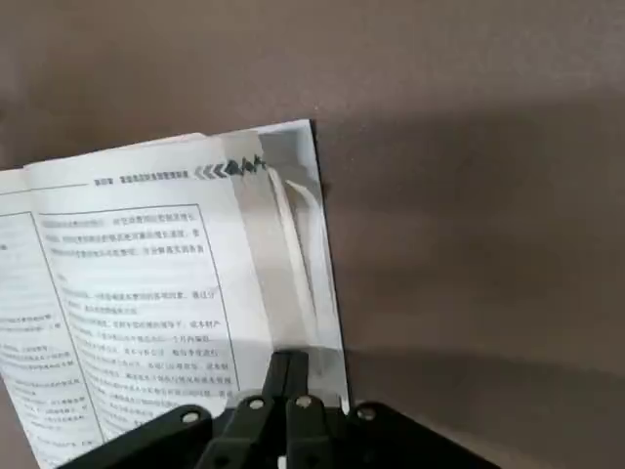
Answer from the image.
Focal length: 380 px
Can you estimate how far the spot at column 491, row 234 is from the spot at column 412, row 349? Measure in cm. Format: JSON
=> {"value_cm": 5}
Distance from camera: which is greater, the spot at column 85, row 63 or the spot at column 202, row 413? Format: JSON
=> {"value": "spot at column 85, row 63"}
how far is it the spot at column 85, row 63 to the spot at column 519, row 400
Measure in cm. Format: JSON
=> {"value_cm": 23}
